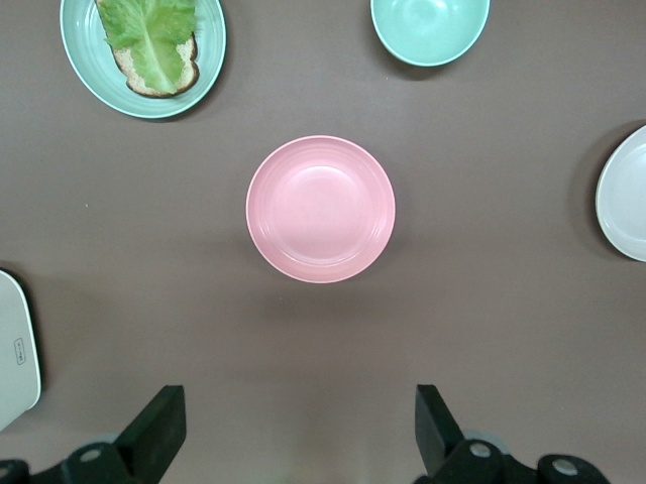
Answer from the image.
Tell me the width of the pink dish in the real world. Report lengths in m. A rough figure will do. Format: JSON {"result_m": 0.20}
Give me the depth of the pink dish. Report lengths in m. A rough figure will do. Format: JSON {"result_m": 0.54}
